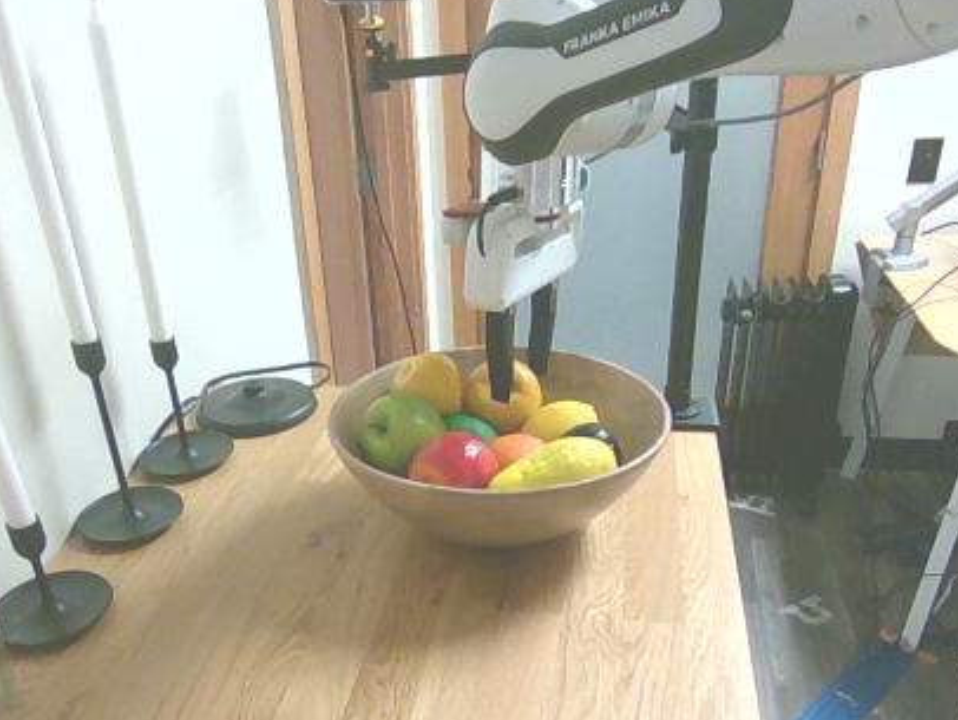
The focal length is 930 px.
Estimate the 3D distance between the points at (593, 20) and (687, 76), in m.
0.075
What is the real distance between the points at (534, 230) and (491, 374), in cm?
13.5
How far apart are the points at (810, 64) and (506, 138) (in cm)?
20.5
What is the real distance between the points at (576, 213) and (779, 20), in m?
0.374
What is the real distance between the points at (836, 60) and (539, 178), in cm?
27.9
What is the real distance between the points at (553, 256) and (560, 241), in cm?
2.0
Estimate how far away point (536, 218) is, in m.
0.822
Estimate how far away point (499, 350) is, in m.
0.856
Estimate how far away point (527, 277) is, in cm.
83.5
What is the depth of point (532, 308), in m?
0.928
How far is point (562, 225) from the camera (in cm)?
89.3
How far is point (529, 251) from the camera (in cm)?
82.9
